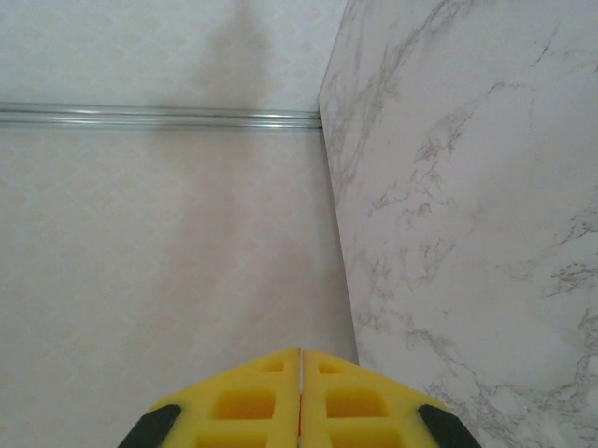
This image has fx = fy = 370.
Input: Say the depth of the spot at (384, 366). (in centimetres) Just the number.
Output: 47.4
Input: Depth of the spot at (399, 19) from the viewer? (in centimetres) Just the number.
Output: 40.0
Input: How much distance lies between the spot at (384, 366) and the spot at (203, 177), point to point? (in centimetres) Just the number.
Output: 48.2
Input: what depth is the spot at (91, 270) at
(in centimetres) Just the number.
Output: 62.1
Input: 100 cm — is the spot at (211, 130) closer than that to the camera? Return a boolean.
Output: True
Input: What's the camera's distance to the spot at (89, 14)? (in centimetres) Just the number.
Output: 53.8
